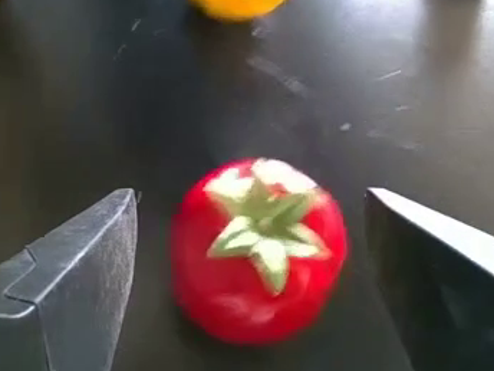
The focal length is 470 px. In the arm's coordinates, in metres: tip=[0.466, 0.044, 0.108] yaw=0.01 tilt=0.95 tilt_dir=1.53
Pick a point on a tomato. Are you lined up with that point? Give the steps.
Tomato: at (259, 246)
Where the gripper would land if it went straight down: (235, 274)
Gap right in the image ≈ 0.008 m
Gap up in the image ≈ 0.009 m
Image right, in the arm's axes = (cos(yaw), sin(yaw)) = (cos(0.01), sin(0.01)) = (1.000, 0.010)
Image up, in the arm's axes = (-sin(yaw), cos(yaw)) = (-0.010, 1.000)
Move = gap right × image right + gap up × image up = 0.008 × (1.000, 0.010) + 0.009 × (-0.010, 1.000) = (0.008, 0.009) m
Target = tip + move = (0.466, 0.044) + (0.008, 0.009) = (0.474, 0.053) m
Length of the move = √(0.008² + 0.009²) = 0.012 m
Lined up (within 0.02 m)? 0.012 < 0.02, so yes
